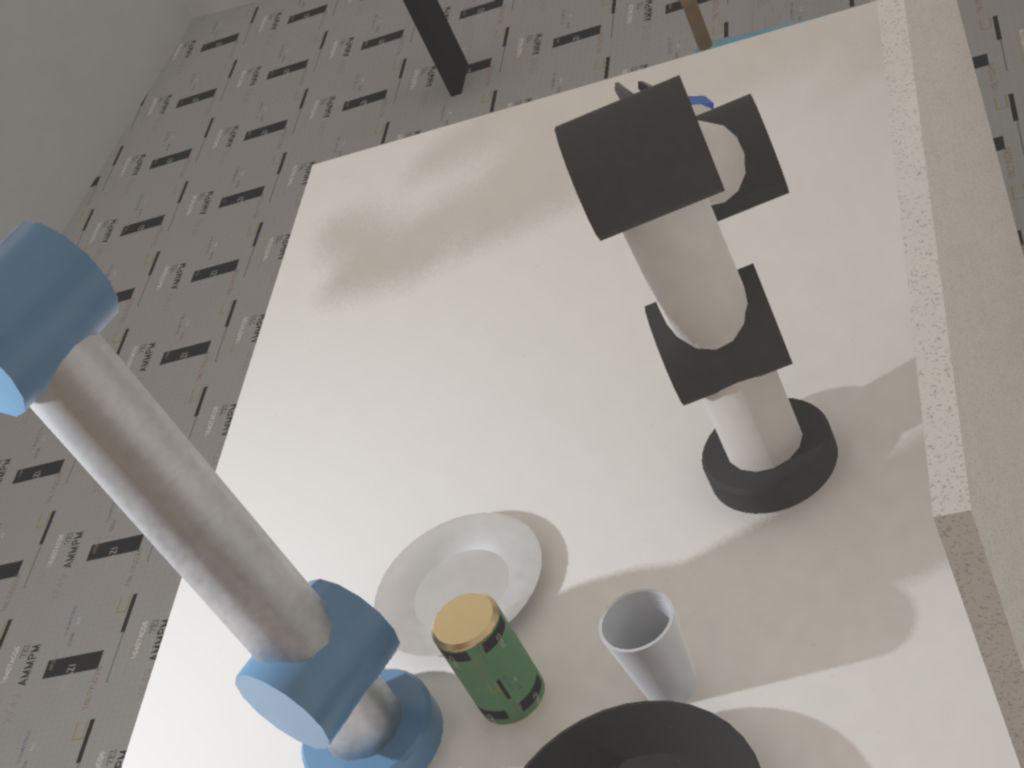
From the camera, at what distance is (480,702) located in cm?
155.5

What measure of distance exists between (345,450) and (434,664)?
0.382 meters

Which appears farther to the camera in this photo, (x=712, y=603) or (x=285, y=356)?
(x=285, y=356)

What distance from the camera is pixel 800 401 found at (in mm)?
1682

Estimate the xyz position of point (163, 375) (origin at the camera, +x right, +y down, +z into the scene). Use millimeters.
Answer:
(-813, -20, 3947)

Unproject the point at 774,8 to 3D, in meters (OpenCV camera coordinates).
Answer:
(0.631, -0.902, 4.065)

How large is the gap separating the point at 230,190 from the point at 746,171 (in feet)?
10.176

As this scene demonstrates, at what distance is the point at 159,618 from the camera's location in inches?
130.51

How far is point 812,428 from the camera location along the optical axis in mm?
1648

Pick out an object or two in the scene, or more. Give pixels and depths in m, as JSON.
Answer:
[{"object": "plate", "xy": [455, 570], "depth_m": 1.746}, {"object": "cup", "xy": [656, 660], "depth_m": 1.462}]

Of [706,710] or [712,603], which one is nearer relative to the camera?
[706,710]

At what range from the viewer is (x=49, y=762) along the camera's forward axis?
313.8cm

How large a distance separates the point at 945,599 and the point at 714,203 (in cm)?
40.9

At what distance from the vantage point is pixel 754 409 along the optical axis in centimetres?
158.3

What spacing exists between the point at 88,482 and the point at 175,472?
2466 mm

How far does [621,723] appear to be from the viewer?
148.1cm

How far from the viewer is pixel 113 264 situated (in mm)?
4431

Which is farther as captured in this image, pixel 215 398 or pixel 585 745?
pixel 215 398
